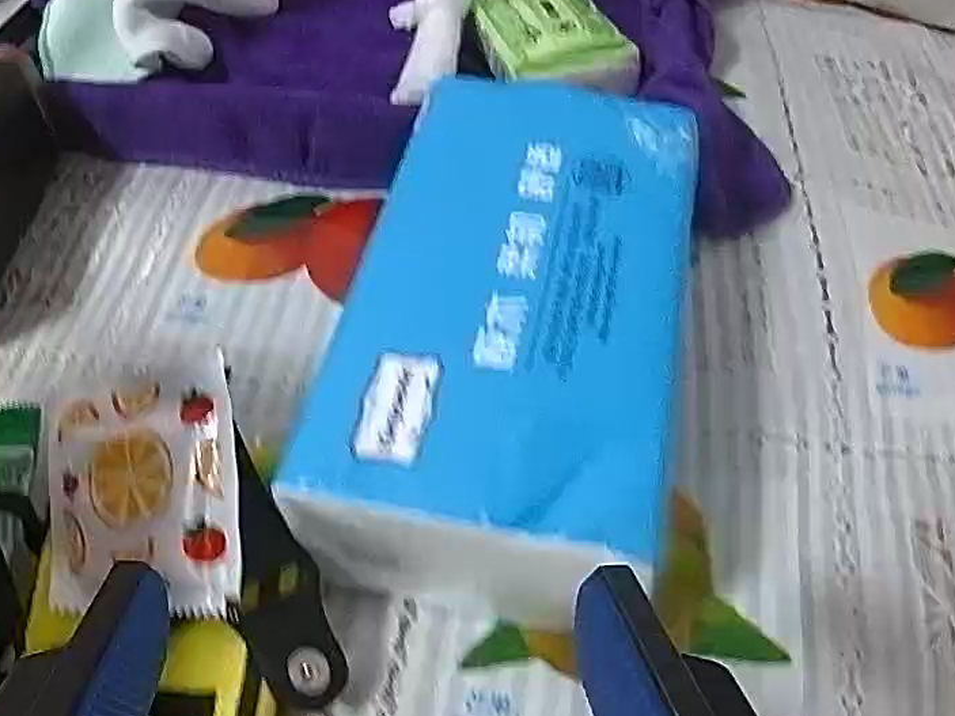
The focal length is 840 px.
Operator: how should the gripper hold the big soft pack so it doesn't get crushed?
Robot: gently, by its sides
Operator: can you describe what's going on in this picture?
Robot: a gripper with blue and black fingers is reaching over a surface covered with a fruit-printed sheet. there's a big blue and white pack in the middle, with a small fruit-patterned packet on the left and some black and yellow items under it. a purple cloth and a green pack are at the back.
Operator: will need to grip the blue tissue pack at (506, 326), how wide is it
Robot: 8.5 cm
